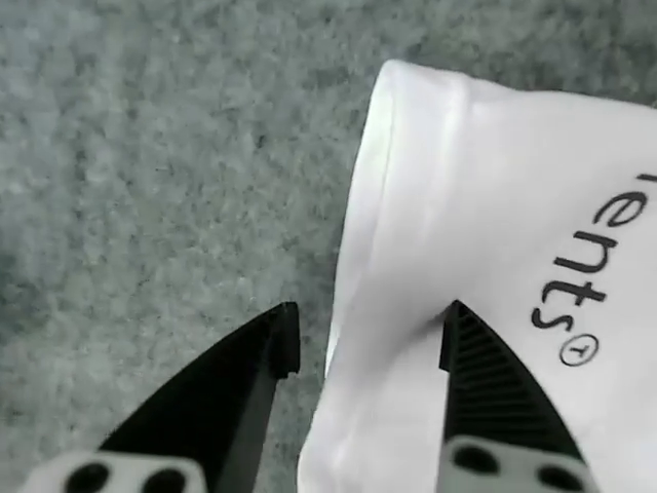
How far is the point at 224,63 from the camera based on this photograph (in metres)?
0.110

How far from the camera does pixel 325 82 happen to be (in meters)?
0.112

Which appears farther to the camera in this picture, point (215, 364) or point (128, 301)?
point (128, 301)

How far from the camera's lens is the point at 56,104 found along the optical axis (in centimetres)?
11.3

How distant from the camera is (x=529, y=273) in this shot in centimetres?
12.4

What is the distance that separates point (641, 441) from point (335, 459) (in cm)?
8.6

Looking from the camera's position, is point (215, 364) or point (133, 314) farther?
point (133, 314)

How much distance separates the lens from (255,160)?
119 millimetres

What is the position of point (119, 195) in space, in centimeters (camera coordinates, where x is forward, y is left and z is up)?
(12.2, 5.1, 1.2)

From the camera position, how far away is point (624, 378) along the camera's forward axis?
0.128 m

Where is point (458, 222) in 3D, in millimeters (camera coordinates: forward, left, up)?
(120, -36, 5)

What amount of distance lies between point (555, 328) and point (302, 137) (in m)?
0.085

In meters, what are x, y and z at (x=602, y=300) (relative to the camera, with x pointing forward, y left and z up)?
(0.125, -0.076, -0.016)

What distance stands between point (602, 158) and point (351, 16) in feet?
0.226

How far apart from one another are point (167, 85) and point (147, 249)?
0.043m

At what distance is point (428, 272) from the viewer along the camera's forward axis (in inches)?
4.88

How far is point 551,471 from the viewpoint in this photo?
0.238 ft

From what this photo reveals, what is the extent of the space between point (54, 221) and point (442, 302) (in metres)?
0.106

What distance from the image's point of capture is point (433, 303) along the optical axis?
0.127 m

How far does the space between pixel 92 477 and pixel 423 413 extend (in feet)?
0.308
